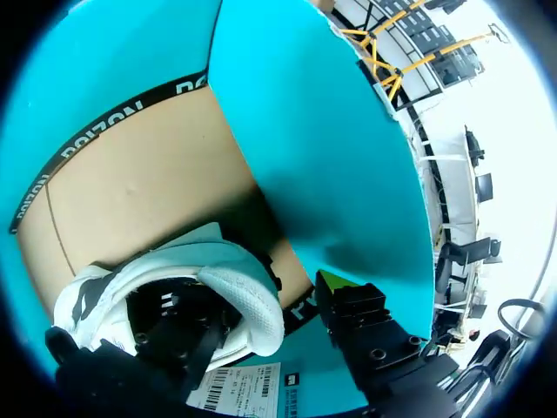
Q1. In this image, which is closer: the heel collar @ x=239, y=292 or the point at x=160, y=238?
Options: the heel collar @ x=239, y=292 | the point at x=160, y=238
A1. the heel collar @ x=239, y=292

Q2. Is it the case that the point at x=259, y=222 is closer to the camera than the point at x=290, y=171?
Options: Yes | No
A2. No

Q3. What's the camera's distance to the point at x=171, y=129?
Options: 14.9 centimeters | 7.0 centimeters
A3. 14.9 centimeters

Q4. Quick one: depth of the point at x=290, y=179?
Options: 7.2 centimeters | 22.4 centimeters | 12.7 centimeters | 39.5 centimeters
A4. 12.7 centimeters

